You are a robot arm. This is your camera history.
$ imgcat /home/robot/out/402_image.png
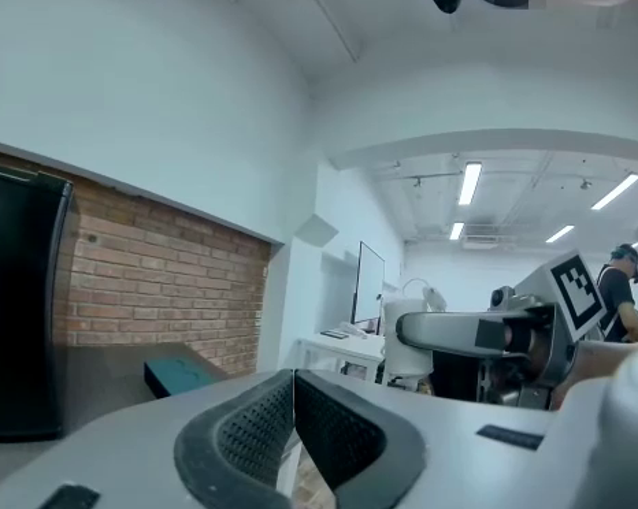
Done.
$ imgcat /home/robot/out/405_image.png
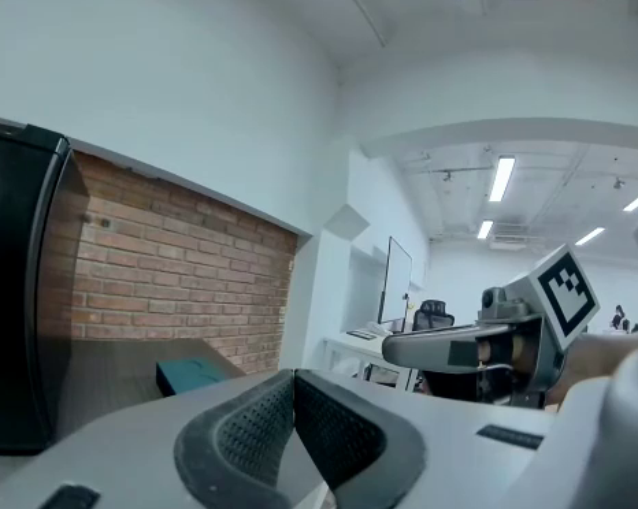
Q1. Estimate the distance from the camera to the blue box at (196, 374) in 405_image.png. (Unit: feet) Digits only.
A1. 1.4

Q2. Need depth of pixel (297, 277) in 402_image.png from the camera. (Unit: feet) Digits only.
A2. 4.8

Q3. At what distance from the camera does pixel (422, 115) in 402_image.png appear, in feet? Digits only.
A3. 4.2

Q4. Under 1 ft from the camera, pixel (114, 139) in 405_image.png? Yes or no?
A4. No

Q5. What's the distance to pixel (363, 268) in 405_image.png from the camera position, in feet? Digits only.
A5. 7.1

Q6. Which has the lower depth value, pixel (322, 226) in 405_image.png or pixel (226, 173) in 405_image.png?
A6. pixel (226, 173) in 405_image.png

